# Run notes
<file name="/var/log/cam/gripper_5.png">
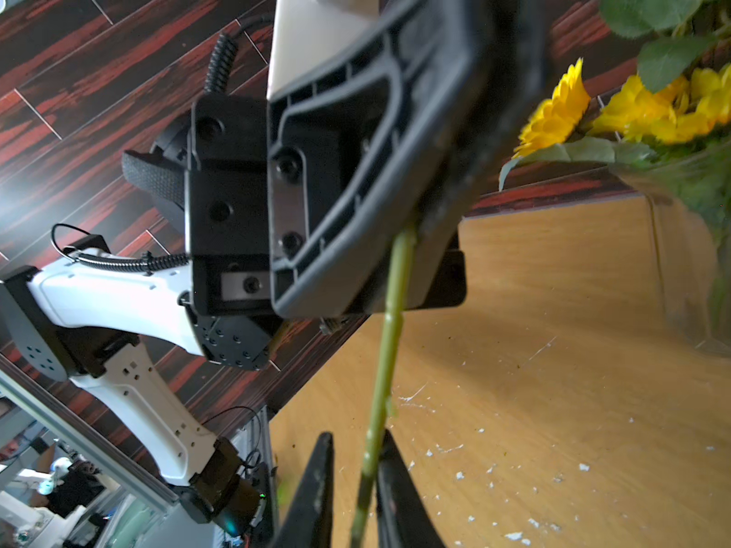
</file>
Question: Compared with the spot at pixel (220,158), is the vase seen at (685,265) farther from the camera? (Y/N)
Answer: Y

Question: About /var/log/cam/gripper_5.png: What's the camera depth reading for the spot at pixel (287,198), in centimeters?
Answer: 9.6

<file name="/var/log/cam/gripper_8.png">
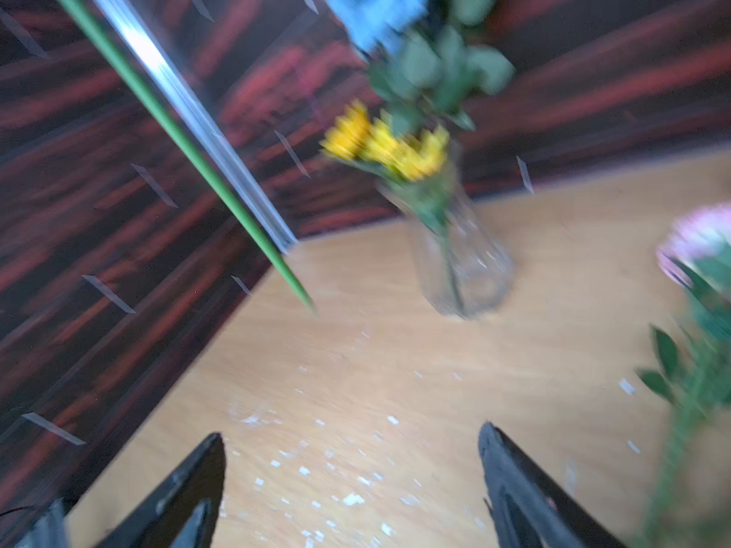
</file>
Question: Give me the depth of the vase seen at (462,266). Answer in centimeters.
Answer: 36.2

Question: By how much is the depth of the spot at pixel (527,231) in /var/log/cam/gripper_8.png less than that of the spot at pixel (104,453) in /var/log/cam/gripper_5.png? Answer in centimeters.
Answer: 18.6

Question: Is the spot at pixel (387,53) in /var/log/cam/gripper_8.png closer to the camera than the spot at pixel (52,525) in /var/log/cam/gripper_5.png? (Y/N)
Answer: Y

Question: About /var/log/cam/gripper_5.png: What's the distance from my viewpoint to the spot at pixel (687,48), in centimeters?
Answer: 20.0

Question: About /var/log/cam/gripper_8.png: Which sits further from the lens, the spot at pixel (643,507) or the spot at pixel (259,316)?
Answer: spot at pixel (259,316)

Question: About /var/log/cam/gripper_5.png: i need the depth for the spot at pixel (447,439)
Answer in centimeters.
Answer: 38.8

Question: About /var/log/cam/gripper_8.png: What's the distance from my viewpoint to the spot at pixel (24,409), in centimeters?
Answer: 53.4

